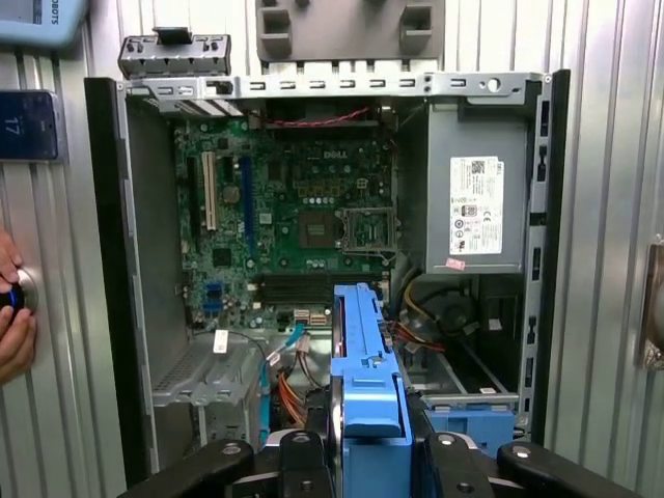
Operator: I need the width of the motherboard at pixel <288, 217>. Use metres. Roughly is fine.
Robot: 0.25 m
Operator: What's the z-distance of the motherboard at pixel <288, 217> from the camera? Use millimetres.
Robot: 469 mm
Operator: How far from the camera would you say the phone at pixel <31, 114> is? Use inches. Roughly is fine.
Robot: 18 in
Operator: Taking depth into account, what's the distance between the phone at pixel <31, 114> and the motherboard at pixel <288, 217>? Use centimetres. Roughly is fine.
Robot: 31 cm
